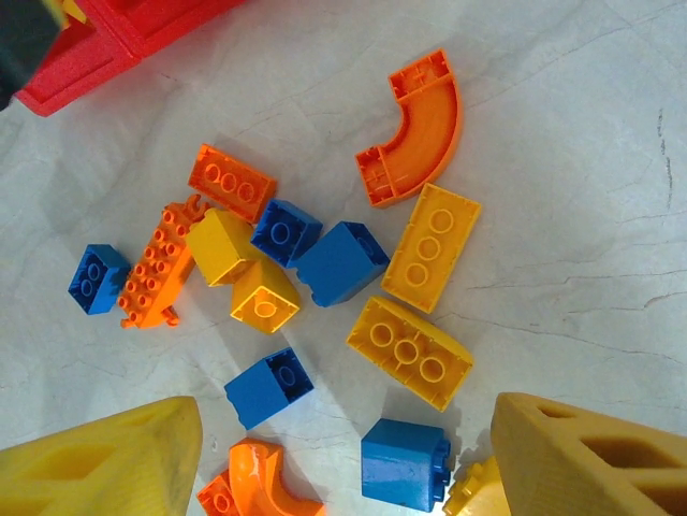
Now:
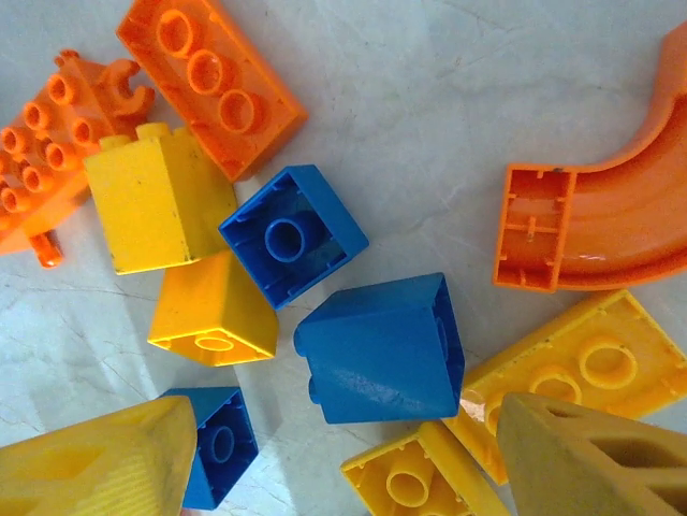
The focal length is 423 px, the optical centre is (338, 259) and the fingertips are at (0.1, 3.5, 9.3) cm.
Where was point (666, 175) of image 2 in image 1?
[415, 134]
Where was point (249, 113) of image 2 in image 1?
[252, 190]
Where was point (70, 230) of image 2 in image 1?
[180, 300]
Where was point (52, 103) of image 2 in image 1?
[165, 225]
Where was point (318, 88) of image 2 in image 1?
[279, 169]
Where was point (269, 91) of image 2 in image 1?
[257, 177]
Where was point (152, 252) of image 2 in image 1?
[222, 265]
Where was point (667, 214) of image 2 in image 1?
[425, 148]
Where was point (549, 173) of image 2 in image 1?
[370, 151]
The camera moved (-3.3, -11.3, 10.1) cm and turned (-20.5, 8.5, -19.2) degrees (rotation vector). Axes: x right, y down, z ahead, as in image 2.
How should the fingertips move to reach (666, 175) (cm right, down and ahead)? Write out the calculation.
Match in image 1: (415, 134)
Lens distortion: small
With the camera's turn undone = (415, 134) rotated by (20.5, -8.5, 19.2) degrees = (430, -20)
Shift in x = 430 - 666 = -236 px
Pixels from centre = 430 - 338 = 92 px
Depth = (focal length * move right - pixels from centre * move ahead) / shift = (423 * (-3.3) - 92 * 10.1) / (-236) = (-1395.9 - 929.2) / (-236) = -2325.1 / (-236) = 9.9 cm
Right of the camera = (x - centre x) * depth / focal length = (666 - 338) * 9.9 / 423 = 7.7 cm
Down from the camera = (y - centre y) * depth / focal length = (175 - 259) * 9.9 / 423 = -2.0 cm
Offset = (right, down, depth) - fingertips = (7.7, -2.0, 9.9) - (0.1, 3.5, 9.3) = (7.6, -5.5, 0.6) cm
Is that point where the fingertips would close? no
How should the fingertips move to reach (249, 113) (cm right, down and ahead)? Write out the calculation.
Match in image 1: (252, 190)
Lens distortion: small
With the camera's turn undone = (252, 190) rotated by (20.5, -8.5, 19.2) degrees = (228, -30)
Shift in y = -30 - 113 = -143 px
Pixels from centre = -30 - 259 = -289 px
Depth = (focal length * move down - pixels from centre * move ahead) / shift = (423 * (-11.3) - (-289) * 10.1) / (-143) = (-4779.9 - (-2918.9)) / (-143) = -1861 / (-143) = 13.0 cm
Right of the camera = (x - centre x) * depth / focal length = (249 - 338) * 13.0 / 423 = -2.7 cm
Down from the camera = (y - centre y) * depth / focal length = (113 - 259) * 13.0 / 423 = -4.5 cm
Offset = (right, down, depth) - fingertips = (-2.7, -4.5, 13.0) - (0.1, 3.5, 9.3) = (-2.8, -8.0, 3.7) cm
Is that point where the fingertips would close? no
